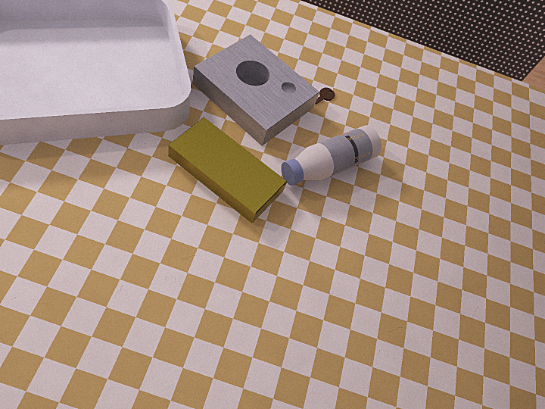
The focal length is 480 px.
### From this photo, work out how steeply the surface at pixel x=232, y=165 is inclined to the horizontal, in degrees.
0

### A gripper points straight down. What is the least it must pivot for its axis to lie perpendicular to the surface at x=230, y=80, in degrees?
0

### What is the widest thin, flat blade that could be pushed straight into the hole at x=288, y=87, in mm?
20

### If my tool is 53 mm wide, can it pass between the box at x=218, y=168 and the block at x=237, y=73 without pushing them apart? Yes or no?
no

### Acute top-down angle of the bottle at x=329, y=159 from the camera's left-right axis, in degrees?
31

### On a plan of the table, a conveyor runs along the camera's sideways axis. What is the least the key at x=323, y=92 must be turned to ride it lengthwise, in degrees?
45

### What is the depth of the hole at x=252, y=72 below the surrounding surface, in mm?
31

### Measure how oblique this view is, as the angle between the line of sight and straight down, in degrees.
32

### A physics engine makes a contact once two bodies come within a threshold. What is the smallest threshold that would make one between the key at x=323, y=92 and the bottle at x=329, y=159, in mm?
74

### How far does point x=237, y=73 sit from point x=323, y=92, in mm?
127

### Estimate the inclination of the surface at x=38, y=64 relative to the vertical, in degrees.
90

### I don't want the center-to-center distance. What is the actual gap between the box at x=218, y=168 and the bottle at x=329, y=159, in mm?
7

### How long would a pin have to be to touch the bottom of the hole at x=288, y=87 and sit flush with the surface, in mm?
6

